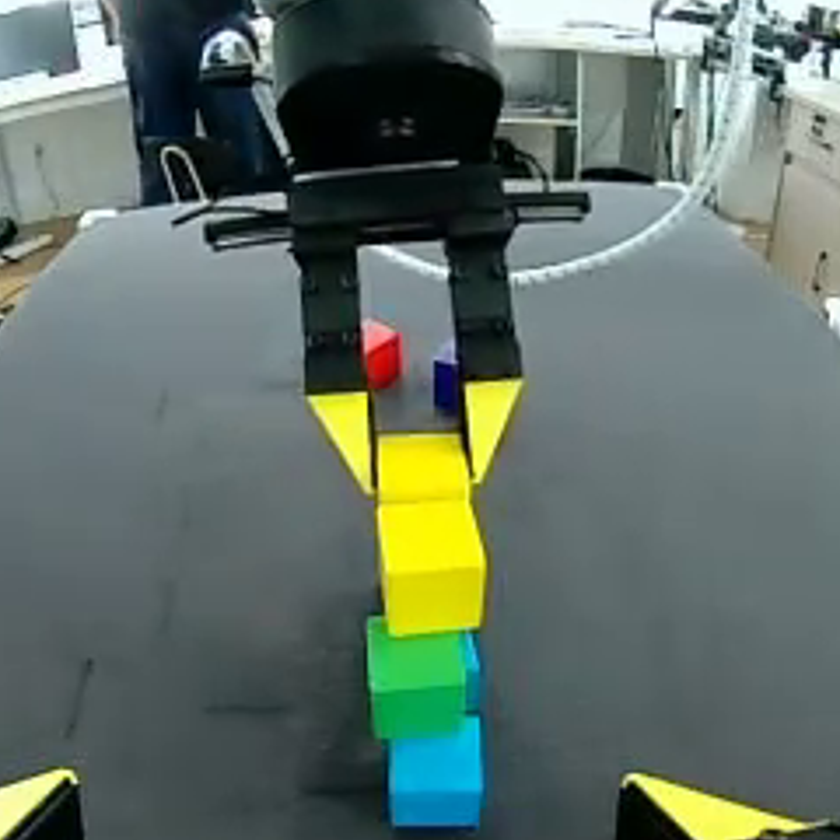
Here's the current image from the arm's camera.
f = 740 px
<question>For the yellow cube near x=432, y=544 and the red cube near x=386, y=351 to be equally far from the camera by moving only the red cube near x=386, y=351, should the red cube near x=386, y=351 go away from the camera or toward the camera?
[A] toward the camera [B] away from the camera</question>
<answer>A</answer>
<question>Someone ordered these by distance from the lens, farthest first: the red cube near x=386, y=351, then the yellow cube near x=432, y=544. Is that correct or wrong?
[A] wrong [B] correct</question>
<answer>B</answer>
